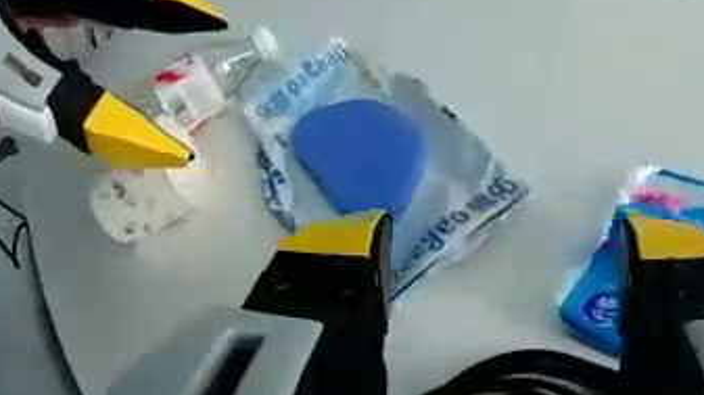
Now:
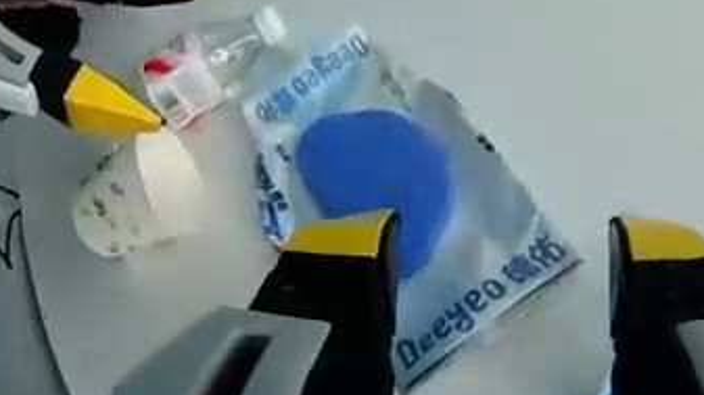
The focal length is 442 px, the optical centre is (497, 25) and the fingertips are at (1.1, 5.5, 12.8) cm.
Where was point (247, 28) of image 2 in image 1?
[246, 46]
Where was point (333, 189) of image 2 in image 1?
[325, 165]
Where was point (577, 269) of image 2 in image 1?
[527, 197]
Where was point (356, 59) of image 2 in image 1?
[339, 63]
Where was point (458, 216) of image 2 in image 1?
[429, 170]
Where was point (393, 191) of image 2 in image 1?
[375, 163]
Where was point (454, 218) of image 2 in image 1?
[425, 172]
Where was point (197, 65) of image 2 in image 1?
[203, 76]
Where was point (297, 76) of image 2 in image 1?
[291, 79]
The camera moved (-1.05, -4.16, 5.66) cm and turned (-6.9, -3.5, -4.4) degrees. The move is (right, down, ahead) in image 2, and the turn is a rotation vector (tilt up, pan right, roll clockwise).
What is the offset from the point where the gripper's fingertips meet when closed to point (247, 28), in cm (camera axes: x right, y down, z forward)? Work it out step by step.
In image 1: (246, 46)
Lens distortion: large, but it mostly cancels out here
Without the rotation = (246, 46) rotated by (6.9, 3.5, 4.4) degrees = (281, -25)
Parallax in y = -25 - 28 = -53 px
Pixels from centre = -25 - 25 = -50 px
Depth = (focal length * move down - pixels from centre * move ahead) / parallax = (442 * (-4.16) - (-50) * 5.66) / (-53) = (-1838.72 - (-283)) / (-53) = -1555.72 / (-53) = 29.4 cm
Right of the camera ≈ -18.8 cm
Down from the camera ≈ 0.2 cm
Offset = (right, down, depth) - fingertips = (-18.8, 0.2, 29.4) - (1.1, 5.5, 12.8) = (-19.9, -5.3, 16.6) cm
Would the fingertips close on that exact spot? no
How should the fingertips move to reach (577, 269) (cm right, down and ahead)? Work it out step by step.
In image 1: (527, 197)
Lens distortion: too large to triangulate
Depth ≈ 18.2 cm
Right of the camera ≈ 3.7 cm
Down from the camera ≈ 11.4 cm
Offset = (right, down, depth) - fingertips = (3.7, 11.4, 18.2) - (1.1, 5.5, 12.8) = (2.6, 5.9, 5.4) cm
Would the fingertips close on that exact spot? no
